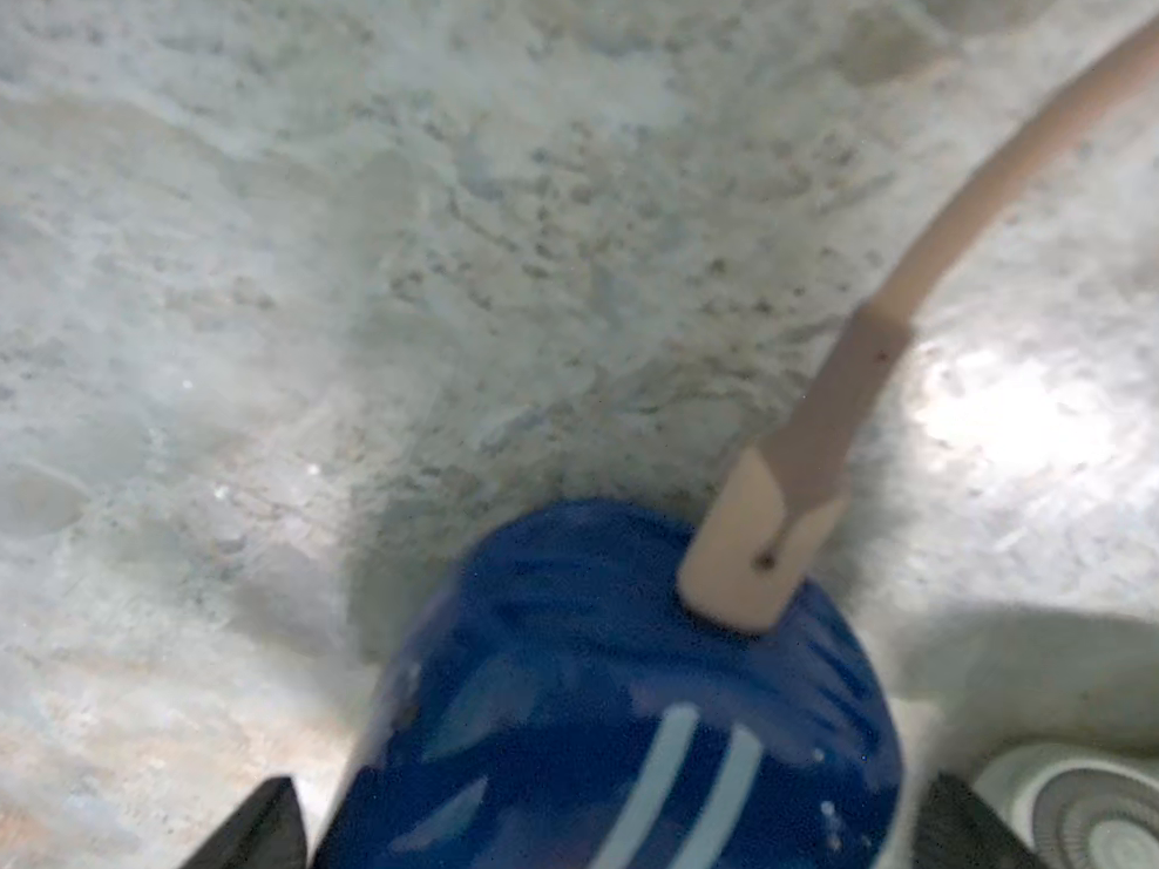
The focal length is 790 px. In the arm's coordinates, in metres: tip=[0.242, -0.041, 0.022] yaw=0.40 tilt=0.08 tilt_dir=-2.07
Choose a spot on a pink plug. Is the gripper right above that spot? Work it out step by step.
Pink plug: pixel (770, 538)
Where the gripper would land: (613, 800)
Offset right in the image ~ 0.017 m
Offset up in the image ~ 0.034 m
Image right, in the arm's axes = (cos(yaw), sin(yaw)) = (cos(0.40), sin(0.40)) = (0.921, 0.389)
Image up, in the arm's axes = (-sin(yaw), cos(yaw)) = (-0.389, 0.921)
Move = offset right * image right + offset up * image up = 0.017 * (0.921, 0.389) + 0.034 * (-0.389, 0.921) = (0.002, 0.038) m
Target = tip + move = (0.242, -0.041) + (0.002, 0.038) = (0.244, -0.003) m
Length of the move = sqrt(0.002**2 + 0.038**2) = 0.038 m
Lined up (within 0.02 m)? 0.038 >= 0.02, so no
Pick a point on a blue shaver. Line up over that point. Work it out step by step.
Blue shaver: pixel (573, 708)
Where the gripper would land: (613, 800)
Offset right in the image ~ -0.004 m
Offset up in the image ~ 0.028 m
Image right, in the arm's axes = (cos(yaw), sin(yaw)) = (cos(0.40), sin(0.40)) = (0.921, 0.389)
Image up, in the arm's axes = (-sin(yaw), cos(yaw)) = (-0.389, 0.921)
Move = offset right * image right + offset up * image up = -0.004 * (0.921, 0.389) + 0.028 * (-0.389, 0.921) = (-0.015, 0.024) m
Target = tip + move = (0.242, -0.041) + (-0.015, 0.024) = (0.227, -0.017) m
Length of the move = sqrt((-0.015)**2 + 0.024**2) = 0.028 m
Lined up before moving (within 0.02 m)? 0.028 >= 0.02, so no
